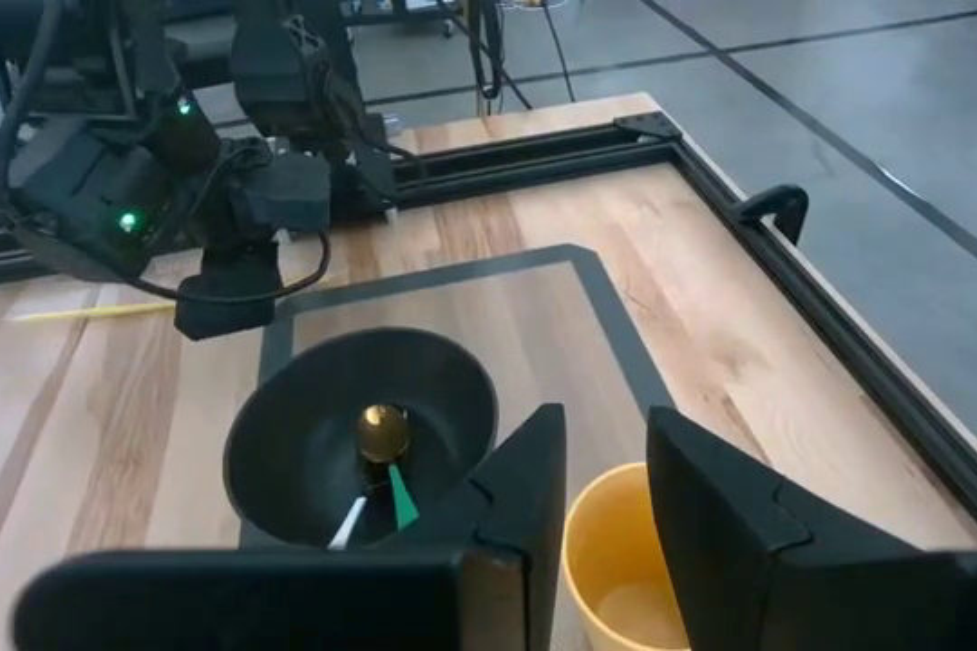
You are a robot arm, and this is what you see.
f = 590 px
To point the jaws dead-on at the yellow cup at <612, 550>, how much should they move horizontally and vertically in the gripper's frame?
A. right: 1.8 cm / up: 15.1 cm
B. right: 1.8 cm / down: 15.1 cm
B
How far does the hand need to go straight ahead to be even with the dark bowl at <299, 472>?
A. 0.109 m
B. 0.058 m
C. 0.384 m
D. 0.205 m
D
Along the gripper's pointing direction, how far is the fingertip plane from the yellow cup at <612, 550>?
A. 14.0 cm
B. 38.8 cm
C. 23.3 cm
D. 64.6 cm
A
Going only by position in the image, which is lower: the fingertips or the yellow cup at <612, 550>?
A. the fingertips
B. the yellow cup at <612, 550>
B
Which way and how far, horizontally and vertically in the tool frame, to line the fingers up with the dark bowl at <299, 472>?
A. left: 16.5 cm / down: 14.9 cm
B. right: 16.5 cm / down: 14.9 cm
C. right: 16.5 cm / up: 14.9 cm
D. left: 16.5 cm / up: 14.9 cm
A
